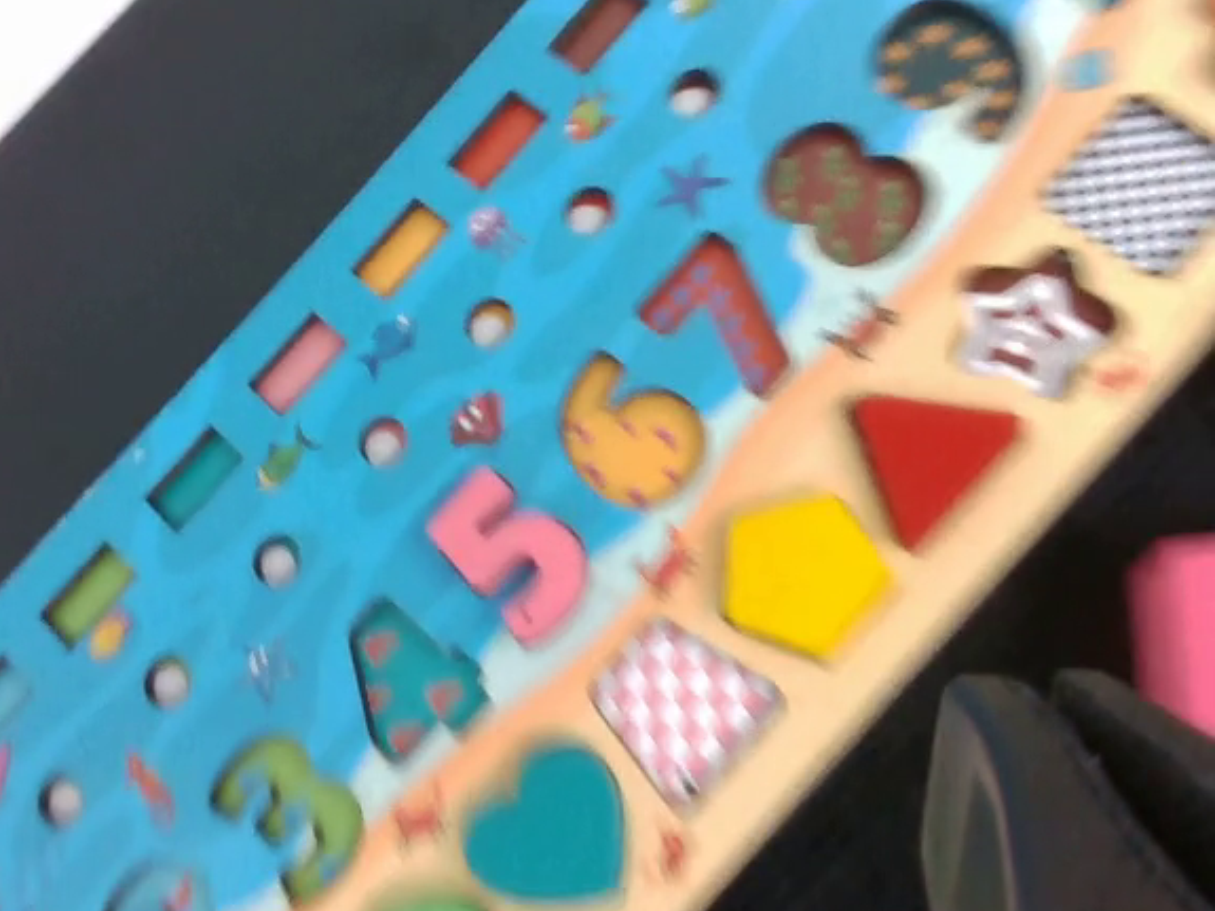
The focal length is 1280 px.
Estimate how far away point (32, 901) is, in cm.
29.7
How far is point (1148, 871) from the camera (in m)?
0.08
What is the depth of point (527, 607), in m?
0.29
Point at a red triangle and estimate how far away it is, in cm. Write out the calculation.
Location: (930, 459)
Opposite edges: (873, 395), (969, 491)
Size in the image = √((969 − 873)² + (491 − 395)²) = 136 px
True size ≈ 2.9 cm
Depth = focal length × true size ÷ size in the image = 1280 × 2.9 ÷ 136 = 27.3 cm
